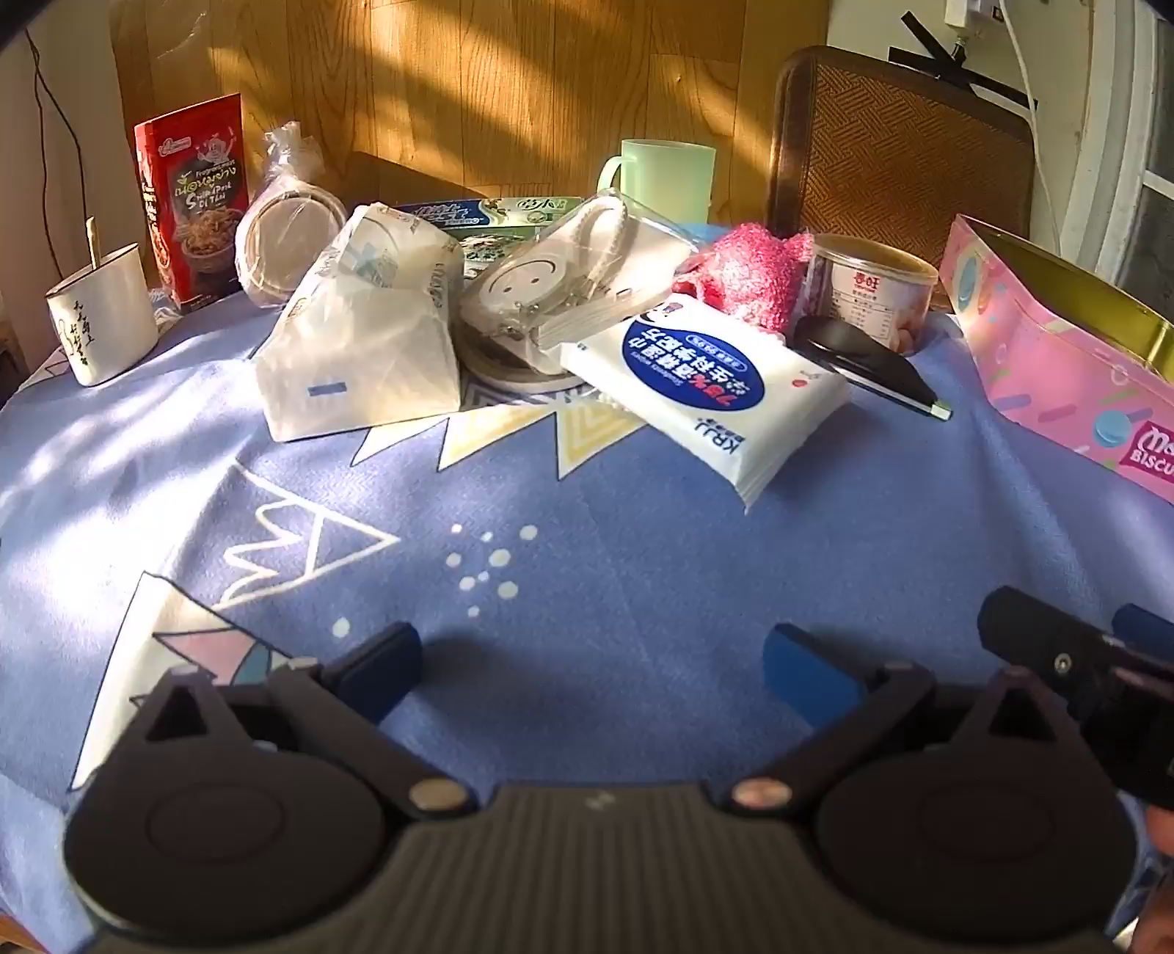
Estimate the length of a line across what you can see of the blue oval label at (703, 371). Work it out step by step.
Actual span ≈ 5.7 cm
Edges: (622, 351), (765, 387)
Span in the image = sqrt((765 - 622)^2 + (387 - 351)^2) = 147 px
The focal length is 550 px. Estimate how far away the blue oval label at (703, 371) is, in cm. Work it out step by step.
Depth = focal length * actual span / span in the image = 550 * 5.7 / 147 = 21.3 cm
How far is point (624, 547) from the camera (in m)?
0.178
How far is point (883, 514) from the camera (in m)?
0.191
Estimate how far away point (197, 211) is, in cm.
32.0
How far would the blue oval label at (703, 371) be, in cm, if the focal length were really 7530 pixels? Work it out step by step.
Depth = focal length * actual span / span in the image = 7530 * 5.7 / 147 = 292.0 cm
